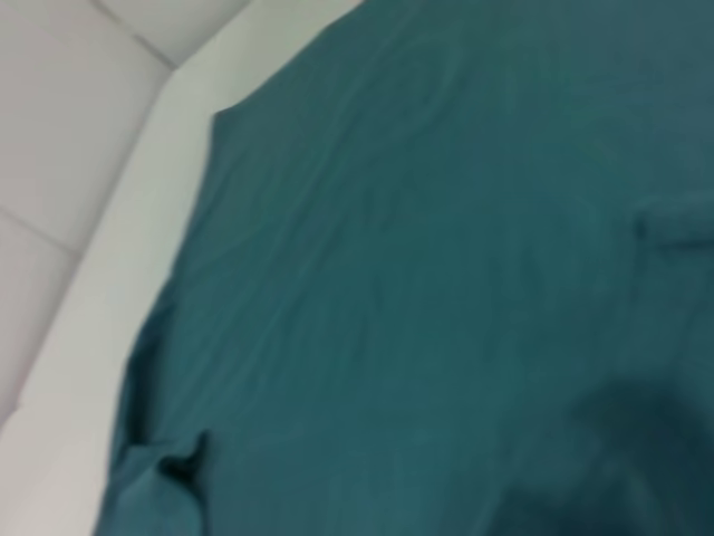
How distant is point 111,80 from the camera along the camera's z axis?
1046 mm

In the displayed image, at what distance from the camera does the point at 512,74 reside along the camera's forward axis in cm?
40.6

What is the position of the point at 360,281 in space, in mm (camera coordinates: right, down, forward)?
(-1, 7, 406)

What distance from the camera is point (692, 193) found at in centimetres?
26.8

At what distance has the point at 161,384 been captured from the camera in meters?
0.529

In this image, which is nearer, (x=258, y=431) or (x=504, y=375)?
(x=504, y=375)

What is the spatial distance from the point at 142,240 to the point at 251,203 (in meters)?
0.235

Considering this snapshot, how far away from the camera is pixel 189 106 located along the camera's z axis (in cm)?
93.6

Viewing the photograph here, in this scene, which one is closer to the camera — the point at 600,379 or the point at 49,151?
the point at 600,379

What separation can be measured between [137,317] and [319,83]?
0.282 meters

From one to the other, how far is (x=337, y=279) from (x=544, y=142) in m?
0.152

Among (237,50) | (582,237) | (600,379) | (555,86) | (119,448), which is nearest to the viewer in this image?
(600,379)

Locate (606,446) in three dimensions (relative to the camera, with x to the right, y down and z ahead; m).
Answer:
(0.085, 0.061, 0.238)

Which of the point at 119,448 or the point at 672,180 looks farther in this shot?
the point at 119,448

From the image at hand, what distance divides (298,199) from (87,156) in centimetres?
58.1

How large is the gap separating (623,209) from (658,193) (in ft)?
0.050

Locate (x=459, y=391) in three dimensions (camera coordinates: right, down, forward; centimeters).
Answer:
(4.3, 5.4, 30.2)

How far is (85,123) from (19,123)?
98 millimetres

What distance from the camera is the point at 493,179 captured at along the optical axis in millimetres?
366

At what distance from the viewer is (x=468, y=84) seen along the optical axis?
1.436 ft

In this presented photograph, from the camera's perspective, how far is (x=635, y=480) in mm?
224

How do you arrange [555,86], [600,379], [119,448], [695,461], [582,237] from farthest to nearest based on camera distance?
[119,448], [555,86], [582,237], [600,379], [695,461]

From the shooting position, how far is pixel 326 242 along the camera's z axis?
462 millimetres
